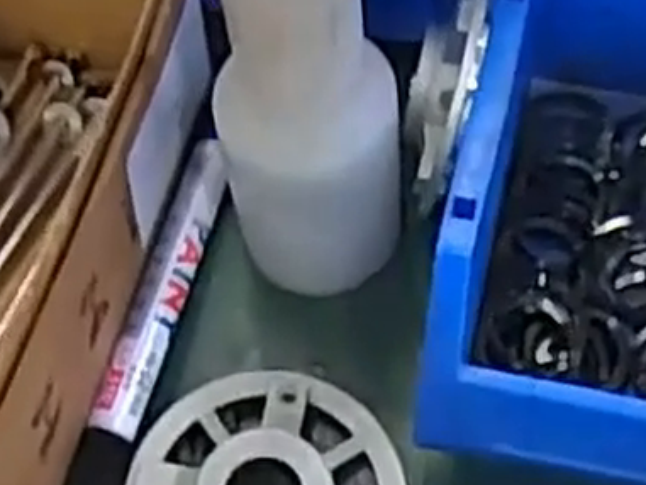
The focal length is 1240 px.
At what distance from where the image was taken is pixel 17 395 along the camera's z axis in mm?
307

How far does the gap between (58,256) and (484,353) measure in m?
0.13

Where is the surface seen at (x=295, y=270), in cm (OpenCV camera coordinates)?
(-0.8, 0.9, 38.7)

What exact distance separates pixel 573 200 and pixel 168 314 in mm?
133

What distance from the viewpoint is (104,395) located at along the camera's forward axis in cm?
37.3

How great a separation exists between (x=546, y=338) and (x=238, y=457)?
100 millimetres

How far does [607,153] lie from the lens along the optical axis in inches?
15.93

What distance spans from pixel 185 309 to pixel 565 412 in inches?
5.03

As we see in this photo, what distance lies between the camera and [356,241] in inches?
14.86

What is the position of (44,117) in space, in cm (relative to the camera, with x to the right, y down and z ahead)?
(-9.0, -4.1, 40.3)

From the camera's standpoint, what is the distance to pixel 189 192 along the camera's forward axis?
1.328 ft

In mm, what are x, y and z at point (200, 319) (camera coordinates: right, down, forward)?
(-39, 24, 396)

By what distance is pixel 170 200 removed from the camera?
40.1 centimetres

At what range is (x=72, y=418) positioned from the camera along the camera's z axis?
13.81 inches

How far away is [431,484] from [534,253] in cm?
8.1

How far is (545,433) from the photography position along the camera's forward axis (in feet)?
1.10

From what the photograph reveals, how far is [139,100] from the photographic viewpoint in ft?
1.13

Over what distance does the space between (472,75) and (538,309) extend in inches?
3.05
